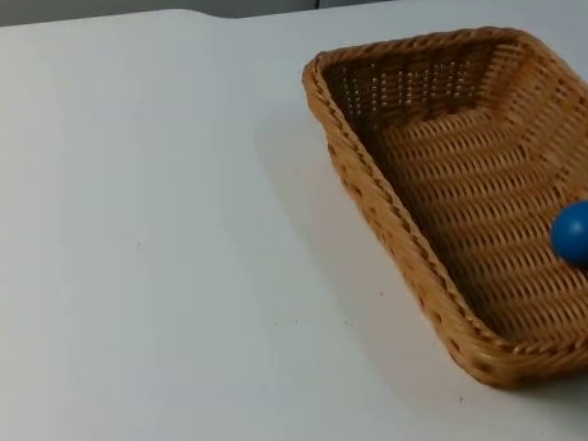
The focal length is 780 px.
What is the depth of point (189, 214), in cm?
56.7
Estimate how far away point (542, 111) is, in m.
0.599
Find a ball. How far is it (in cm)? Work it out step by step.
Pixel: (578, 233)
Edges: (575, 203), (575, 267)
Size in pixels = 267 - 203 = 64 px
Actual size ≈ 4.3 cm
Distance = focal length · actual size / size in pixels = 780 · 4.3 / 64 = 52.4 cm
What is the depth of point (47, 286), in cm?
51.7
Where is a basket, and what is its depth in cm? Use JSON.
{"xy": [384, 208], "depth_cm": 49.4}
